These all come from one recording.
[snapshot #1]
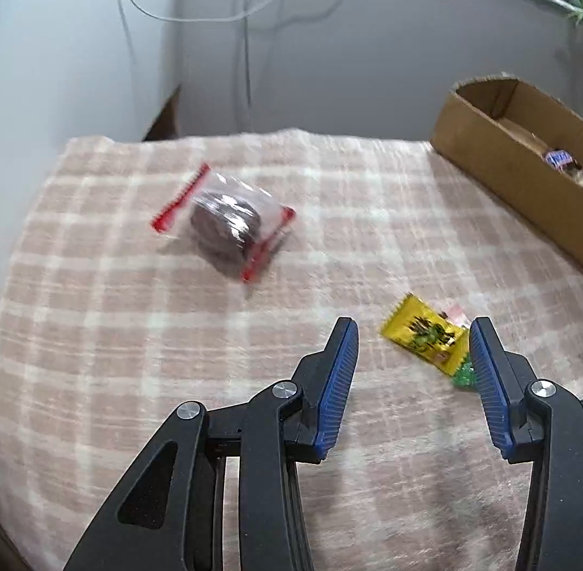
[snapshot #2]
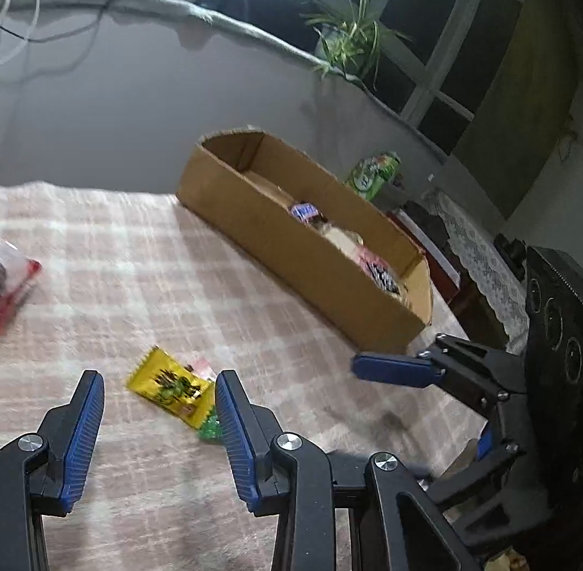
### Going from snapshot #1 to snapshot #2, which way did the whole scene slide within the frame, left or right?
left

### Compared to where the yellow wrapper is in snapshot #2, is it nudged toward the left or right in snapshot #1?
right

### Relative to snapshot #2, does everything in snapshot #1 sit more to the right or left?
right

